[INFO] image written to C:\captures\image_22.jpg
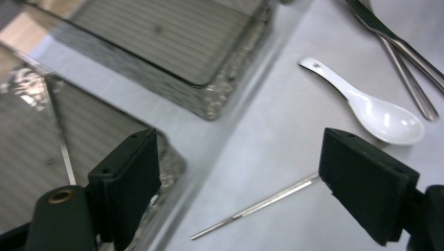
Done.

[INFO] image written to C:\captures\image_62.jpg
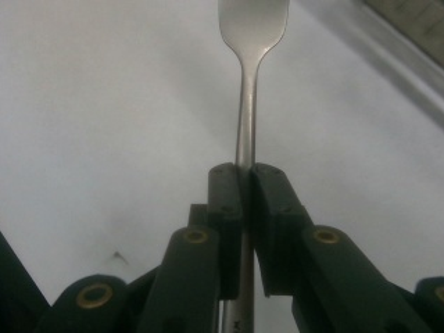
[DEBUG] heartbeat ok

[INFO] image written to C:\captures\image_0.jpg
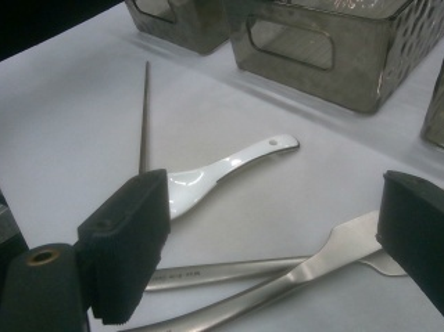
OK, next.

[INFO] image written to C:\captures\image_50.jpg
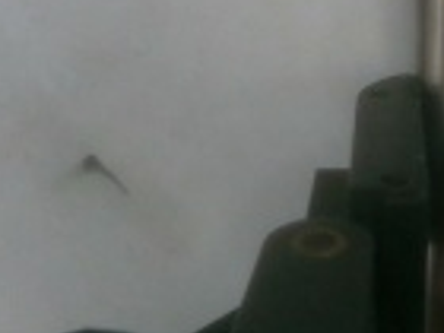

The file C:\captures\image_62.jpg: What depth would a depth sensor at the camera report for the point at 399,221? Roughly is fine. About 6 inches
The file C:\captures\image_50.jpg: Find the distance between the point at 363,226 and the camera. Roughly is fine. About 3 inches
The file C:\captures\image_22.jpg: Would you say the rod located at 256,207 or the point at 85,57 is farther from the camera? The point at 85,57
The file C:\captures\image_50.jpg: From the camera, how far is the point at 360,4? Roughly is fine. About 4 inches
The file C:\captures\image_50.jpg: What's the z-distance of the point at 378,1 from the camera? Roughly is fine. About 4 inches
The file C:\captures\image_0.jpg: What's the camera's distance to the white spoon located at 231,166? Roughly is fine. About 8 inches
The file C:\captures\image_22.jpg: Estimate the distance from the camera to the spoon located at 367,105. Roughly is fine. About 9 inches
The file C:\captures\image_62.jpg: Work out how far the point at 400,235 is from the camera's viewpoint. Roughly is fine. About 6 inches
